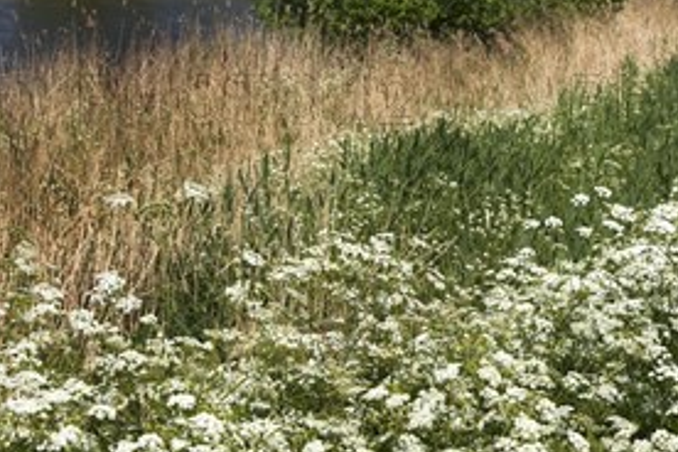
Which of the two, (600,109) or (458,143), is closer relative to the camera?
(458,143)

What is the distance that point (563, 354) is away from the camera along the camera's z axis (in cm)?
494

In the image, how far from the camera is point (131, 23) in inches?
1168

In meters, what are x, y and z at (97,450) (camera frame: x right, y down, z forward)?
(-0.77, 0.71, 3.68)

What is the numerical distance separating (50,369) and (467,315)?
7.43 feet

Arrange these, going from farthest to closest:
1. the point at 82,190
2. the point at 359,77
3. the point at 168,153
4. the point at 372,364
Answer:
the point at 359,77
the point at 168,153
the point at 82,190
the point at 372,364

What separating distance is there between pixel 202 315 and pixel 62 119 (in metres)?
4.08

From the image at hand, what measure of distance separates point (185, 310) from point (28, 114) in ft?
15.1

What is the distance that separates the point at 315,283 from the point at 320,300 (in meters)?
0.18

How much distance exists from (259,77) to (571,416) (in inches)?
362

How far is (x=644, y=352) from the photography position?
4486mm

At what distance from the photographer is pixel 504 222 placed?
7.97 m

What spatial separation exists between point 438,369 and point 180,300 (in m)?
3.61

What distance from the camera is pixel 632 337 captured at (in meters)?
4.66

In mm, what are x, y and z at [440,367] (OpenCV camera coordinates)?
(375, 518, 4266)

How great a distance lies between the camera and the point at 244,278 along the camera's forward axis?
23.8ft

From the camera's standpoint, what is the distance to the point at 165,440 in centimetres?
376

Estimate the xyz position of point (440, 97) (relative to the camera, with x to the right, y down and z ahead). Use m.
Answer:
(1.23, -1.57, 13.87)

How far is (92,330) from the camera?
4.36 meters

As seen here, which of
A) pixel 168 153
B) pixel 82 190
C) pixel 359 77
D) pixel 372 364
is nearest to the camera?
pixel 372 364

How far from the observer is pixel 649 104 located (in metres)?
11.8

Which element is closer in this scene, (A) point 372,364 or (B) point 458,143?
(A) point 372,364

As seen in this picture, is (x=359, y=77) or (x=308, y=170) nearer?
(x=308, y=170)
